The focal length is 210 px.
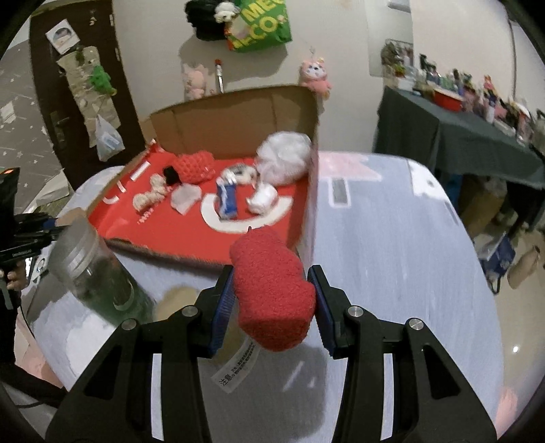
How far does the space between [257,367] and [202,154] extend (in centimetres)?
32.5

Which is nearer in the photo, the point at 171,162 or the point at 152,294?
the point at 152,294

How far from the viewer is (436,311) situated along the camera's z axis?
14.5 centimetres

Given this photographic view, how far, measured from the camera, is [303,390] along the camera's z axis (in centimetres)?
12.4

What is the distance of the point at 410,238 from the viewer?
0.217m

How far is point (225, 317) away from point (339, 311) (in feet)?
0.162

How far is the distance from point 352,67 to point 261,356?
1344 mm

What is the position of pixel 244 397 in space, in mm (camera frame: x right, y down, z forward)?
(-21, 147, 124)

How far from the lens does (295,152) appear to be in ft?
0.961

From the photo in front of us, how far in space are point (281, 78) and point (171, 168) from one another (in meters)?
1.056

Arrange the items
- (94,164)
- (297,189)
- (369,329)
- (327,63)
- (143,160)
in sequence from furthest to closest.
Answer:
1. (94,164)
2. (327,63)
3. (143,160)
4. (297,189)
5. (369,329)

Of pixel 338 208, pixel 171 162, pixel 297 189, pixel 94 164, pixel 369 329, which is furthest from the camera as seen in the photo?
pixel 94 164

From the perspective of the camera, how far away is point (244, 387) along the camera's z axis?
0.429ft

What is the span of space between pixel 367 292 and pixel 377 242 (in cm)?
6.8

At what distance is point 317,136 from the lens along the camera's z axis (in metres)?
0.271

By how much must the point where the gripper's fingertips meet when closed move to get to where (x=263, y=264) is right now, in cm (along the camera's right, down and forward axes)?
(-0.5, -1.3, -2.5)

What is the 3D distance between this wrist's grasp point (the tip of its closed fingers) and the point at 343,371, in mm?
107

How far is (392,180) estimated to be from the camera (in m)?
0.304

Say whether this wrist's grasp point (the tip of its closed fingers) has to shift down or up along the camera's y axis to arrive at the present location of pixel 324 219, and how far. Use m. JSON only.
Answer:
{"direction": "up", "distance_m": 0.034}

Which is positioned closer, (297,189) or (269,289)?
(269,289)

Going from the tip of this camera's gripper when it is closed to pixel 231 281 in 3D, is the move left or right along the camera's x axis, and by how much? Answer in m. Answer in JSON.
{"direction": "left", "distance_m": 0.022}

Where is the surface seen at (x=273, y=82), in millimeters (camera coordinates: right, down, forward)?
(13, -820, 1099)

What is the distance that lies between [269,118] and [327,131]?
1.058 m

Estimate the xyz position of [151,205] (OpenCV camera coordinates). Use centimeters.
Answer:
(-21.5, -2.0, 33.5)

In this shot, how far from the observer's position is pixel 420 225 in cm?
22.8

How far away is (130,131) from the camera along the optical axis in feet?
4.362

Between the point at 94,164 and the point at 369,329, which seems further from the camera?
the point at 94,164
